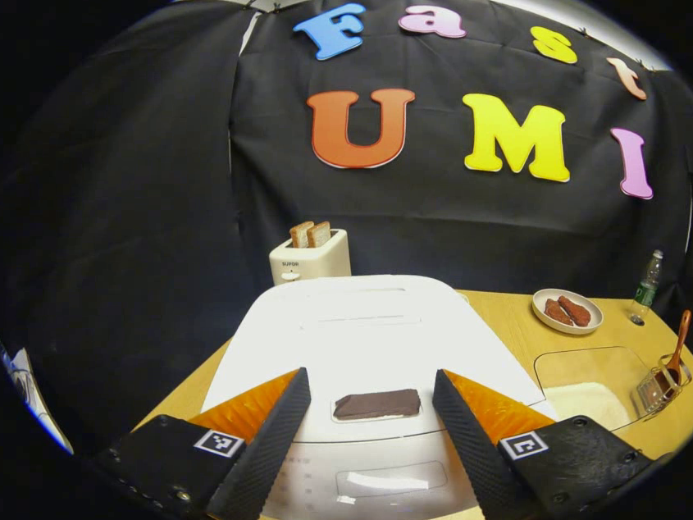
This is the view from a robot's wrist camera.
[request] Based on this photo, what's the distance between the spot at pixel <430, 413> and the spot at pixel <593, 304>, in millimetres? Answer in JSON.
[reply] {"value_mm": 617}
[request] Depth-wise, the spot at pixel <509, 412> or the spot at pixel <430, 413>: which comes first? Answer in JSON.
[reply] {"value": "spot at pixel <509, 412>"}
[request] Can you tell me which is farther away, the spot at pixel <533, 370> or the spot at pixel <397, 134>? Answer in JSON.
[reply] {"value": "spot at pixel <397, 134>"}
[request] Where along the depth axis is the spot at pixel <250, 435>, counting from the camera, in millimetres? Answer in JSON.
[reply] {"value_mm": 78}
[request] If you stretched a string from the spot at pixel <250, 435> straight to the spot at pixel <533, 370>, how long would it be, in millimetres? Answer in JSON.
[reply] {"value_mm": 441}
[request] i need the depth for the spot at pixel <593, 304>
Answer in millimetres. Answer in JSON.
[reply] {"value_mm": 412}
